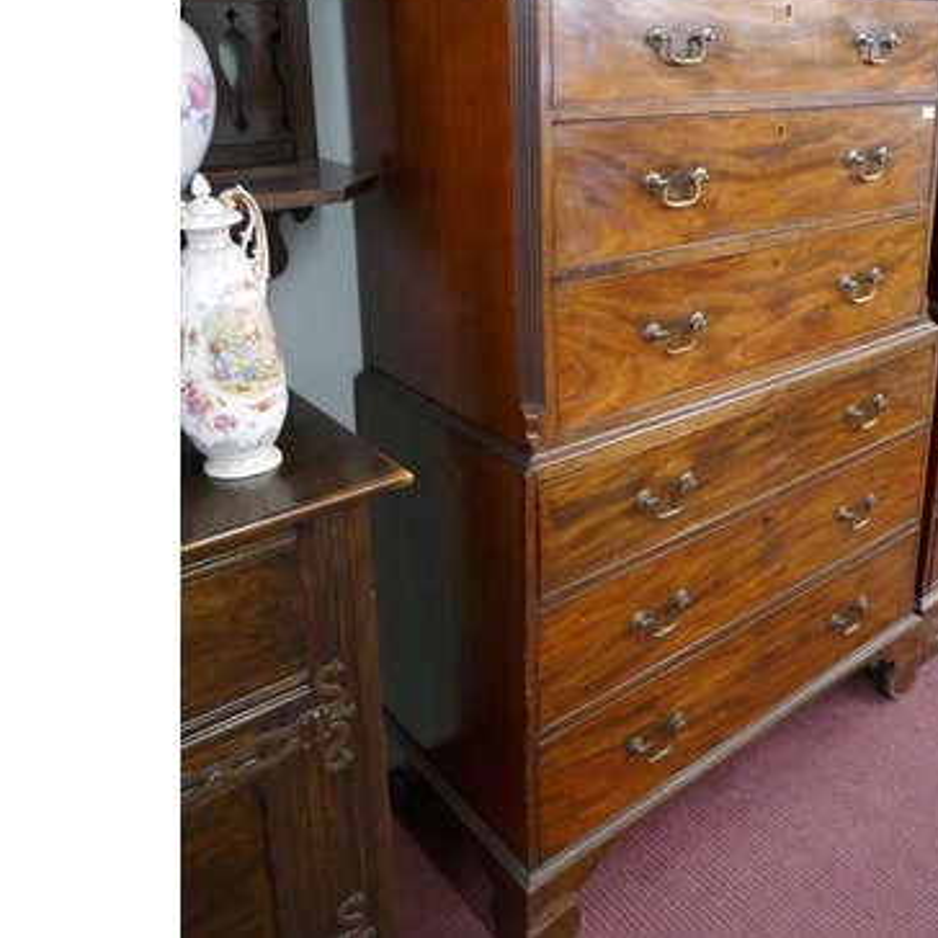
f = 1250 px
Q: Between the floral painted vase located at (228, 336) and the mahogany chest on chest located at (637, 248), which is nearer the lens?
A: The floral painted vase
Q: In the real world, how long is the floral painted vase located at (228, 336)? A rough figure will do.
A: Approximately 0.4 meters
